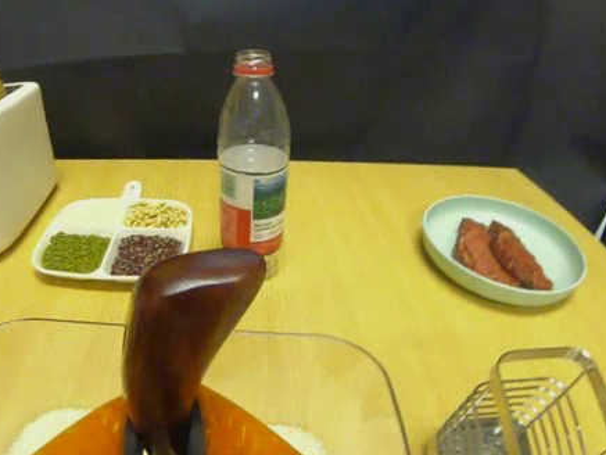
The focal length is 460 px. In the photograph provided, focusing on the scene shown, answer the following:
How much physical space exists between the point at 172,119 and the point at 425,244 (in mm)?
449

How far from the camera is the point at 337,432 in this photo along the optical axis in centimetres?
28.6

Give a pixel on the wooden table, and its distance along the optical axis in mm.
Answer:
[351, 297], 423 mm

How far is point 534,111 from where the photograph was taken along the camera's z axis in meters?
0.811

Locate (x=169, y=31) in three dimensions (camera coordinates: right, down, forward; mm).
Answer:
(-184, -339, 597)

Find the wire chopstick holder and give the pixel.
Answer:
[524,429]

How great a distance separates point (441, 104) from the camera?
2.526 ft

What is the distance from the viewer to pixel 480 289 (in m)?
0.425

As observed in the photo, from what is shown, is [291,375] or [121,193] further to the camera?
[121,193]

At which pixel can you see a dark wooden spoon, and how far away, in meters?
[178,325], 0.090 meters

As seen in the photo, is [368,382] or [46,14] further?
[46,14]

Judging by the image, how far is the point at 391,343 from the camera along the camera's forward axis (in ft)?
1.221

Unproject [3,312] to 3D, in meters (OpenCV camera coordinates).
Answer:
(-0.261, 0.093, 0.329)

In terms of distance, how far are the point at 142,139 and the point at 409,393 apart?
23.23 inches

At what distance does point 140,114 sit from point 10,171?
11.59 inches

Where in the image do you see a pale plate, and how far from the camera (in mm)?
[501, 249], 464 mm

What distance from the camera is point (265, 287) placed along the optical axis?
423 mm

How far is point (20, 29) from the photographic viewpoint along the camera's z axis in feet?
1.728

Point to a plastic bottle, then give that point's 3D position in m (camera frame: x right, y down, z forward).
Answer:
(253, 151), at (-0.039, -0.070, 0.360)

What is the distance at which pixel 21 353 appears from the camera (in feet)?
0.964

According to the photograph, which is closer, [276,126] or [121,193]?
[276,126]

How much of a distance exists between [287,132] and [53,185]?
0.356 meters
